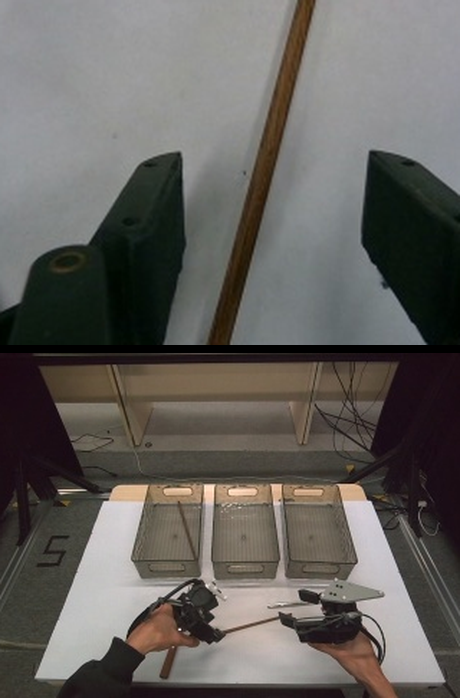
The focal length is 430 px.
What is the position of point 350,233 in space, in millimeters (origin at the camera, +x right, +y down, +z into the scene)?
(39, 19, 138)

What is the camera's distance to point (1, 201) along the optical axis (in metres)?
0.126

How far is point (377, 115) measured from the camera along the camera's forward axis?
5.55 inches

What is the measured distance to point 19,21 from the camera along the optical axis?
0.424 feet

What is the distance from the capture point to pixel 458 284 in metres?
0.071

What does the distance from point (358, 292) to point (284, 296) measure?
24 mm

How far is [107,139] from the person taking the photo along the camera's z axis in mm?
131

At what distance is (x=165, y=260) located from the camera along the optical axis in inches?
3.26

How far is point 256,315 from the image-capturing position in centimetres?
13.3

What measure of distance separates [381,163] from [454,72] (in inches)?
2.99

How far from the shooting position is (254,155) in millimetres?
135

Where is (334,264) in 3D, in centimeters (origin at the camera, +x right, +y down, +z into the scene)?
(3.3, 2.9, 13.7)

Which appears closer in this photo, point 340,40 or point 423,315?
point 423,315

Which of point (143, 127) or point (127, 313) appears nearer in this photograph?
point (127, 313)

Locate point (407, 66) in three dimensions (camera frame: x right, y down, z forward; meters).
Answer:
(0.060, -0.036, 0.143)

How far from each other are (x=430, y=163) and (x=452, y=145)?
0.010 metres

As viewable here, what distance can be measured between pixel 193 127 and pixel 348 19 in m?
0.064

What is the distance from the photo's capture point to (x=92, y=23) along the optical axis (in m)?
0.132

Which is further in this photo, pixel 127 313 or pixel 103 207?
pixel 103 207

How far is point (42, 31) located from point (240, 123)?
0.219ft

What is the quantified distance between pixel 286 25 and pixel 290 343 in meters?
0.101
